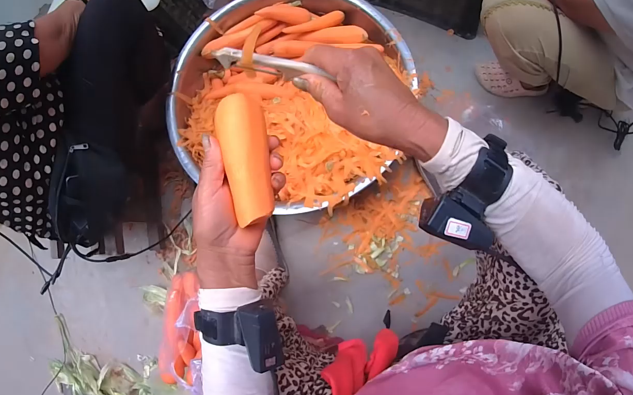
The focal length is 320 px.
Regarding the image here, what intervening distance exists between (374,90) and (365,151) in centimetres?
37.2

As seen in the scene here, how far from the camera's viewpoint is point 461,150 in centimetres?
23.0

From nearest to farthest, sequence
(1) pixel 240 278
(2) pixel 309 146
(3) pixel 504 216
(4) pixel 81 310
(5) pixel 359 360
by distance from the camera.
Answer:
(3) pixel 504 216 → (1) pixel 240 278 → (5) pixel 359 360 → (2) pixel 309 146 → (4) pixel 81 310

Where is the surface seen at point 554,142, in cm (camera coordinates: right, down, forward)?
(61.5, -15.1, 63.6)

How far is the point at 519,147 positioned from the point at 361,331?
1.933 ft

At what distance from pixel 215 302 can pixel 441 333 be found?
0.38 meters

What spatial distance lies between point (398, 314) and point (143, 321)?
2.407ft

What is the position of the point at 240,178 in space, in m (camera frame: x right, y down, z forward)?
(-0.067, -0.017, 0.276)

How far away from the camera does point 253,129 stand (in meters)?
0.28

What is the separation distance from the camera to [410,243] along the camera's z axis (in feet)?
2.38

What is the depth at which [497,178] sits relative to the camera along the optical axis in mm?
230

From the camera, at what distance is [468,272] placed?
2.275ft

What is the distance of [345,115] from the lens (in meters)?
0.25

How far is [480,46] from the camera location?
0.73 metres

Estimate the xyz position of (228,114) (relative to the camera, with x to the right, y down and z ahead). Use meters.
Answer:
(-0.078, -0.076, 0.273)

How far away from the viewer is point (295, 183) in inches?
24.19

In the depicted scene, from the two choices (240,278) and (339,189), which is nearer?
(240,278)

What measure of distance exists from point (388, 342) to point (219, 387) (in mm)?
308

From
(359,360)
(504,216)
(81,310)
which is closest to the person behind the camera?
(504,216)

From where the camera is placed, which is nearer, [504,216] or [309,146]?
[504,216]

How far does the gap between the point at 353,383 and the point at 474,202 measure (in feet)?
0.99

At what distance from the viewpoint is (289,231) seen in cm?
75.7

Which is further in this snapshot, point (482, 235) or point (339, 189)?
point (339, 189)
